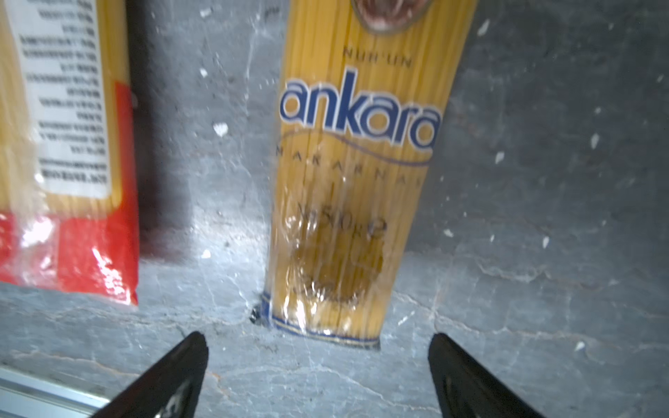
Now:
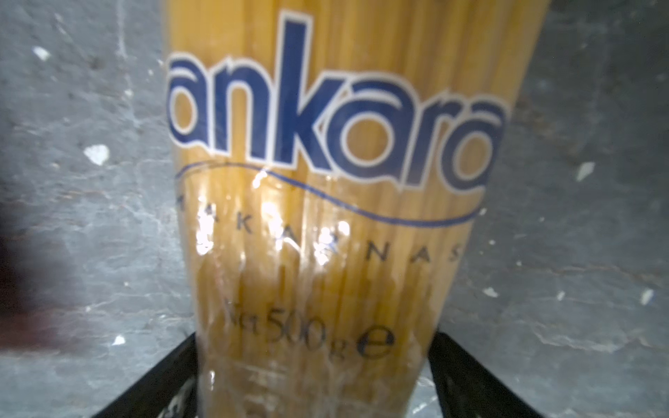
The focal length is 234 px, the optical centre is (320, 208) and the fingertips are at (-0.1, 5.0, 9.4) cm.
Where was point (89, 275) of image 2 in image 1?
[198, 205]
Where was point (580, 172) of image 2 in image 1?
[497, 158]
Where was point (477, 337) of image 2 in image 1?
[441, 265]
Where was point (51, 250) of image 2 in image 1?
[178, 187]
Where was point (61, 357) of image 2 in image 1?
[164, 264]
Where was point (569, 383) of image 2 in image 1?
[503, 305]
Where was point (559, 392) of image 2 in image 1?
[496, 312]
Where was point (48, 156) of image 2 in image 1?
[192, 129]
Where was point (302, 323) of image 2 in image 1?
[340, 215]
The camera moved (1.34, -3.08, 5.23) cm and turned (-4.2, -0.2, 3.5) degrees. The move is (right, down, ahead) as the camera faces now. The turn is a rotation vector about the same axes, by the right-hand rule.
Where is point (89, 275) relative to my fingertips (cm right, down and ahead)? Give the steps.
Same point in image 1: (198, 205)
Lens distortion: small
Corrected for the turn = (198, 205) rotated by (4.2, 0.2, -3.5) degrees = (198, 195)
Parallax in x = 198 - 89 = 109 px
Pixels from centre = 198 - 320 = -122 px
Depth = (focal length * move right - pixels from centre * move ahead) / parallax = (234 * 1.34 - (-122) * 5.23) / 109 = (313.56 - (-638.06)) / 109 = 951.62 / 109 = 8.7 cm
Right of the camera ~ -8.6 cm
Down from the camera ~ 2.3 cm
From the fingertips = (right, down, depth) - fingertips = (-8.6, 2.3, 8.7) - (-0.1, 5.0, 9.4) = (-8.5, -2.7, -0.7) cm
Between the fingers? no
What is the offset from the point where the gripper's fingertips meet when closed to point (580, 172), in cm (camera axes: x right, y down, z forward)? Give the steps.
Same point in image 1: (497, 158)
Lens distortion: small
Corrected for the turn = (497, 158) rotated by (4.2, 0.2, -3.5) degrees = (498, 129)
Parallax in x = 498 - 580 = -82 px
Pixels from centre = 498 - 320 = 178 px
Depth = (focal length * move right - pixels from centre * move ahead) / parallax = (234 * 1.34 - 178 * 5.23) / (-82) = (313.56 - 930.94) / (-82) = -617.38 / (-82) = 7.5 cm
Right of the camera = (x - centre x) * depth / focal length = (580 - 320) * 7.5 / 234 = 8.3 cm
Down from the camera = (y - centre y) * depth / focal length = (172 - 208) * 7.5 / 234 = -1.2 cm
From the fingertips = (right, down, depth) - fingertips = (8.3, -1.2, 7.5) - (-0.1, 5.0, 9.4) = (8.4, -6.2, -1.9) cm
Between the fingers? no
